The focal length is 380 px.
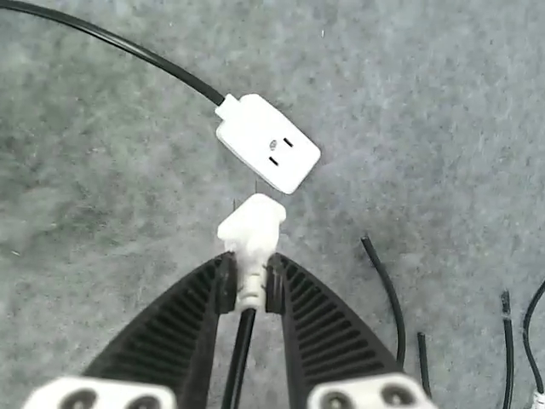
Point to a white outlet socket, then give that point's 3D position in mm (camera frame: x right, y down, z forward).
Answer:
(266, 151), at (-8, -28, 199)

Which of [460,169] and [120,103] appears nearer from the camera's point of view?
[120,103]

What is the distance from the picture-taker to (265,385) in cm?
24.9

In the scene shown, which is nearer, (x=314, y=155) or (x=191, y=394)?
(x=191, y=394)

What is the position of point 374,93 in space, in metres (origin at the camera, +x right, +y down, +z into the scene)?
(0.054, -0.065, 0.225)

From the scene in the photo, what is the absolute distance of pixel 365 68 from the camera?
0.221 m

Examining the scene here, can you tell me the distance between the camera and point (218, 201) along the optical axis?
21.6 cm

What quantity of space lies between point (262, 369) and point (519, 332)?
20.1 cm

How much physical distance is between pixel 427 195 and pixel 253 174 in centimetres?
11.4

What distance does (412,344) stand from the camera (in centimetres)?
27.3

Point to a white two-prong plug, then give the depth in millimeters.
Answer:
[252, 225], 131 millimeters

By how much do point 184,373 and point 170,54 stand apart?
0.535 ft

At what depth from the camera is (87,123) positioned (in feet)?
0.632

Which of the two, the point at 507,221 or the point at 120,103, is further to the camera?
the point at 507,221

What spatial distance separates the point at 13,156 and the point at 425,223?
9.34 inches

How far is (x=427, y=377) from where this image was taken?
0.279m

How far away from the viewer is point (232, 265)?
4.97 inches

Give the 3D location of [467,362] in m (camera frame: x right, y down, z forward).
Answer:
(0.140, 0.118, 0.289)

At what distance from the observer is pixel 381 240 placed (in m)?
0.248
